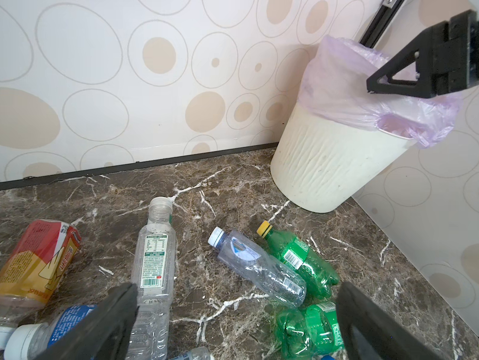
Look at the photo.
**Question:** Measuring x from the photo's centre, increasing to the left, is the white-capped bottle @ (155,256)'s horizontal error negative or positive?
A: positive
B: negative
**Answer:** A: positive

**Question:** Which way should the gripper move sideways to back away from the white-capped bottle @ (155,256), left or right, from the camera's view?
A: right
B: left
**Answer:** A: right

